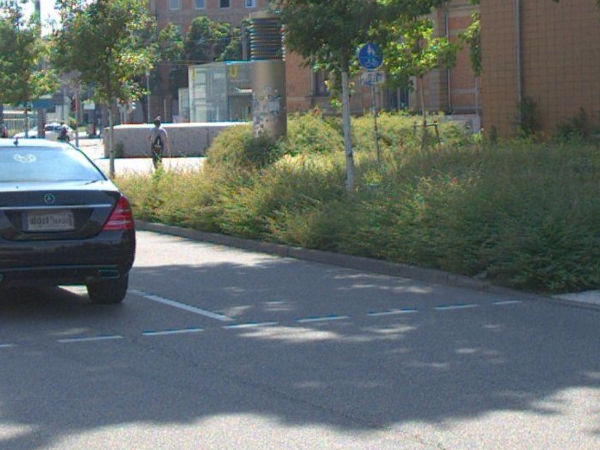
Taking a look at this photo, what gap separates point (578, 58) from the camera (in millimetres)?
38681

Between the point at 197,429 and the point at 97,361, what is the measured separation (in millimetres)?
2337

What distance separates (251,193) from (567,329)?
9.75m

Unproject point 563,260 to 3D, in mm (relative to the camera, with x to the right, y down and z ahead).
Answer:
(2508, 319, 13300)

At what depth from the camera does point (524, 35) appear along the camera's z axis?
3998 centimetres

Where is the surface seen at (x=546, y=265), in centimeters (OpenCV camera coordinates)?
(234, 36, 1327)

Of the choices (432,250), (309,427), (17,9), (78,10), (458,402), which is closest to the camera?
(309,427)

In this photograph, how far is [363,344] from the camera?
1038 cm

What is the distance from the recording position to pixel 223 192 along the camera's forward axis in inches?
831

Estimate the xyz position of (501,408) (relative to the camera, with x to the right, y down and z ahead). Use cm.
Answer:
(112, 98, 787)

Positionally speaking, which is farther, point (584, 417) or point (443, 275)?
point (443, 275)

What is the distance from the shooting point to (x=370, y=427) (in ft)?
24.3

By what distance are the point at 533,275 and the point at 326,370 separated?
4706 millimetres

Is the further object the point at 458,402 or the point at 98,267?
the point at 98,267

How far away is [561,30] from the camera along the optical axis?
39.0 meters

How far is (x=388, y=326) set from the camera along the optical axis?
442 inches

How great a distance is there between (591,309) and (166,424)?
553cm

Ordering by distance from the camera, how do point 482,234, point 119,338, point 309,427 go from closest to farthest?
1. point 309,427
2. point 119,338
3. point 482,234

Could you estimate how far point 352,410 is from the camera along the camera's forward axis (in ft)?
25.7

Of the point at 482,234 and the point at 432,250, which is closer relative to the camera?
the point at 482,234

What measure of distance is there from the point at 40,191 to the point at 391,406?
4.60 m

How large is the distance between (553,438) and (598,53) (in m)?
32.3

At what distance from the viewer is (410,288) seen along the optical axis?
547 inches
